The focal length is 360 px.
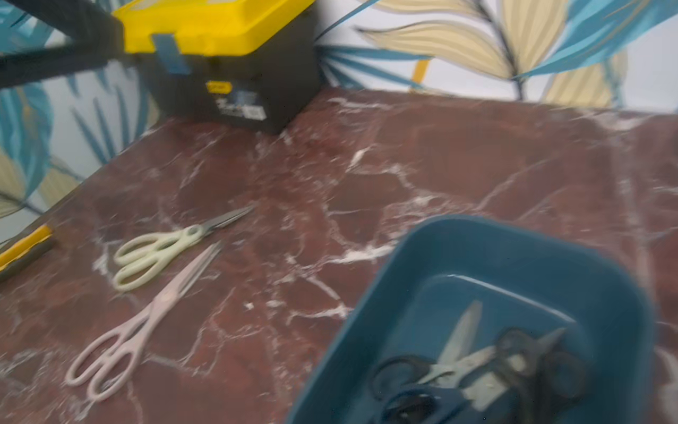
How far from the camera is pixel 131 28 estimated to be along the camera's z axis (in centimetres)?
59.1

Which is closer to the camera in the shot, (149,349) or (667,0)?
(149,349)

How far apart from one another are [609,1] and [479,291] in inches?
13.90

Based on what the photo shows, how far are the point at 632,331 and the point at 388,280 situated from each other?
15.6cm

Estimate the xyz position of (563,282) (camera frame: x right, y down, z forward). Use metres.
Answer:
(0.172, 0.053, 0.291)

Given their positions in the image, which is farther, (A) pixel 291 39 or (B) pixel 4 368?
(A) pixel 291 39

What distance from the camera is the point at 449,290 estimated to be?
1.104 feet

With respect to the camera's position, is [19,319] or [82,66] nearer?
[82,66]

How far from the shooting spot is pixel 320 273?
38.2cm

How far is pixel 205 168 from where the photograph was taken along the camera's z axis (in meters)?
0.564

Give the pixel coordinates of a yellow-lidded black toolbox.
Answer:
[222, 29]

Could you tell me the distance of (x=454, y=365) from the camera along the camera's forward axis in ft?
0.929

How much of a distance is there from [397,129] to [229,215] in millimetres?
264

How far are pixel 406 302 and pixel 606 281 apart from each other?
143 millimetres

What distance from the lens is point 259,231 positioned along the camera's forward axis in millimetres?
442

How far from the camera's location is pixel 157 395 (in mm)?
313

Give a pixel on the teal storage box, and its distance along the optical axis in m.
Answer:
(355, 353), 0.273 m

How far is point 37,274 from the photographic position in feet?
1.527

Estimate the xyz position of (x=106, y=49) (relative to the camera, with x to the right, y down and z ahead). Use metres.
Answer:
(-0.106, -0.068, 0.160)
